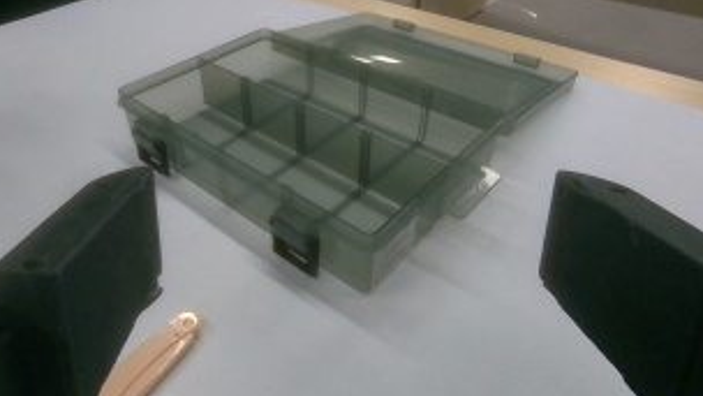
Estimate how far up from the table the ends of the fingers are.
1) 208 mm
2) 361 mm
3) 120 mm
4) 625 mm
3

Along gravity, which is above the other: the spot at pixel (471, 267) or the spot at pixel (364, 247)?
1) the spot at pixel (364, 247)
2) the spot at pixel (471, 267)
1

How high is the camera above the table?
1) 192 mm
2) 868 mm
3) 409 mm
1

